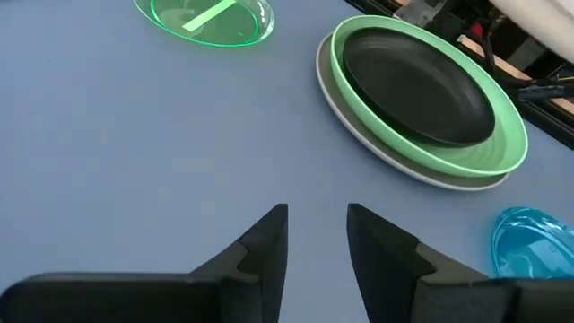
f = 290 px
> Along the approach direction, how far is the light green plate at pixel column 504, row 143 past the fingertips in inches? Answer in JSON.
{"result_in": 8.7}
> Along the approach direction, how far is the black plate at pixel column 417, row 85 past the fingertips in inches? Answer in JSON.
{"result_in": 10.9}
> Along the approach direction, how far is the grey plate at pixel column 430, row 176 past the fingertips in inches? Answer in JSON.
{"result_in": 6.2}
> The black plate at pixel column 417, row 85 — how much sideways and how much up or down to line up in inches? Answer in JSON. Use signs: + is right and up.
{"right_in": 5.8, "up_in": 1.0}
